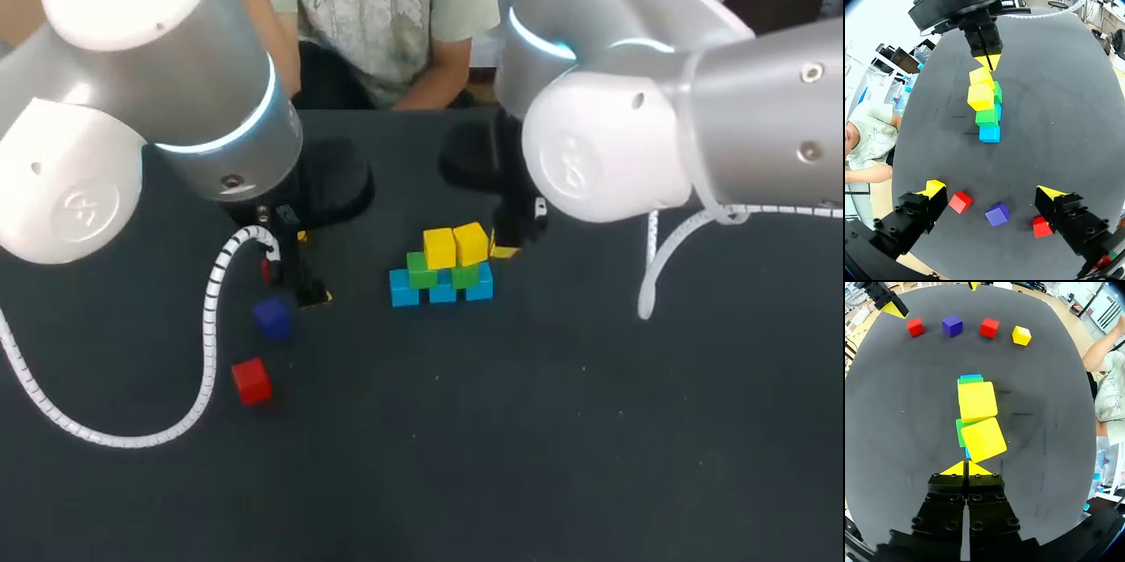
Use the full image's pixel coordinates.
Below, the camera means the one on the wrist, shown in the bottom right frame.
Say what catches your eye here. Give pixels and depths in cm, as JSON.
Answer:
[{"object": "loose yellow cube", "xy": [1021, 334], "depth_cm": 19.3}]

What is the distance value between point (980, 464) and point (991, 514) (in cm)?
13.4

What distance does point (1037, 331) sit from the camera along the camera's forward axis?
0.778ft

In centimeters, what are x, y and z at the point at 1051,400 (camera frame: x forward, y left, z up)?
(21.3, -13.1, 4.0)

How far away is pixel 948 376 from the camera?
188mm

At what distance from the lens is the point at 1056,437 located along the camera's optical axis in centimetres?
20.5

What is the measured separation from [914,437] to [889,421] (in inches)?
2.22

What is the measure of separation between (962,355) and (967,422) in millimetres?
154

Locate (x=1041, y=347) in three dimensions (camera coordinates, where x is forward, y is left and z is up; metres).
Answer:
(0.230, -0.138, 0.171)

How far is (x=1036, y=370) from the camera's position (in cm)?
21.6

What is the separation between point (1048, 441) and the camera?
201mm

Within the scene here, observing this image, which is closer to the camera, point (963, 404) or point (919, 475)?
point (963, 404)

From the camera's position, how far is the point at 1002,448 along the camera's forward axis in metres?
0.099

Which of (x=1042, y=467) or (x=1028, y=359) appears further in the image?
(x=1028, y=359)

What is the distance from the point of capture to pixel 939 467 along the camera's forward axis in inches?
6.63

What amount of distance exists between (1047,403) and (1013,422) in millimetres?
81

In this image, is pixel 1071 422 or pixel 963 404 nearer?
pixel 963 404

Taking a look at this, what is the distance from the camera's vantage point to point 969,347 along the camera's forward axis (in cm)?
20.1
